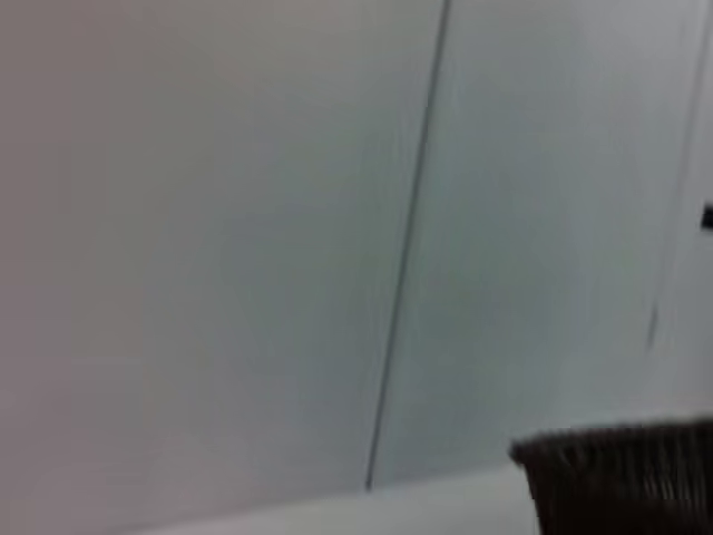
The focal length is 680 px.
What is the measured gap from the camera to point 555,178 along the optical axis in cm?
58.8

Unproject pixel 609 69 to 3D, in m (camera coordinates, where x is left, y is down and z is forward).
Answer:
(-0.226, -0.174, 0.593)

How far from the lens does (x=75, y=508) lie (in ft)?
1.34

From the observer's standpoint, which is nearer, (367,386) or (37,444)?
(37,444)

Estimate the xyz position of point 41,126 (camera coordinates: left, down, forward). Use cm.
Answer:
(14.8, -7.0, 33.1)

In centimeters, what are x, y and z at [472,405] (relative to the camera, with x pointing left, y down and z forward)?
(-10.9, 11.9, 59.9)

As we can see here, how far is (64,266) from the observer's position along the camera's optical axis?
35.8 cm

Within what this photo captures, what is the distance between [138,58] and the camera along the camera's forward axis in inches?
13.79

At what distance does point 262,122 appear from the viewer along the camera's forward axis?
40.5 centimetres

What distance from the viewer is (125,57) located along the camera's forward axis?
0.35m

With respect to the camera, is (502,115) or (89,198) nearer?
(89,198)

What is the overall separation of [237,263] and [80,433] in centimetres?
13.5

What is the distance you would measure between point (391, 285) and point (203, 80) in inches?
8.49

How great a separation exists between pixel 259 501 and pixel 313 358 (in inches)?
4.33

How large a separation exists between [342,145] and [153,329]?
172 millimetres

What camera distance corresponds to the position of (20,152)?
32.8cm

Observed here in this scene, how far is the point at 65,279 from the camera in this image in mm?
362

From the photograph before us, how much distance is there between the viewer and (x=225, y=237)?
41.9cm

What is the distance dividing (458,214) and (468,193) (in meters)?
0.02

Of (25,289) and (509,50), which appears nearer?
(25,289)

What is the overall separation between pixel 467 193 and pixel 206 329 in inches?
9.18
